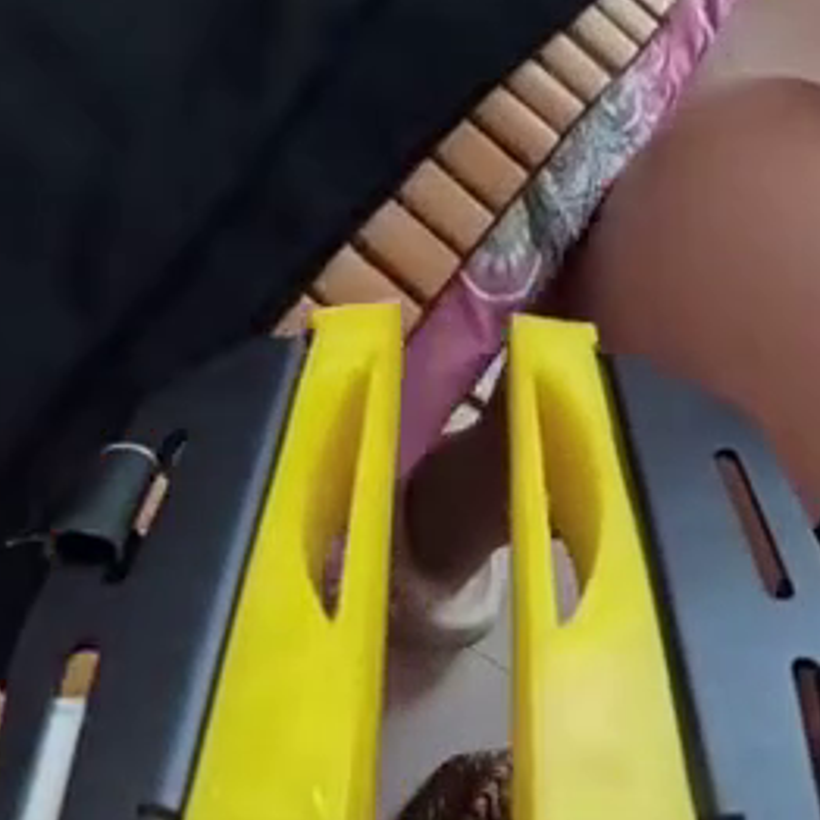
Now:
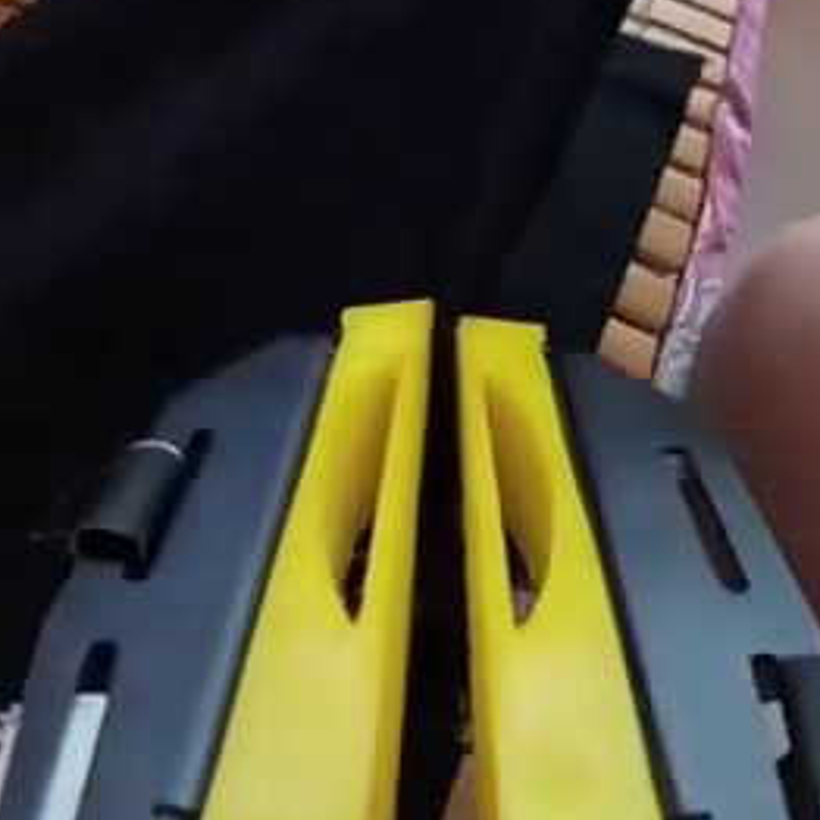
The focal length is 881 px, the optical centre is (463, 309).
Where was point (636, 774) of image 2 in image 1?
moved
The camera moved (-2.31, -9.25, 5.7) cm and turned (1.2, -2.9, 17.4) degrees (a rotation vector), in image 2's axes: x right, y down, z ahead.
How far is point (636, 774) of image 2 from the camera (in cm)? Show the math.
Same point in image 1: it moved, so can't triangulate
Depth ≈ 6.5 cm
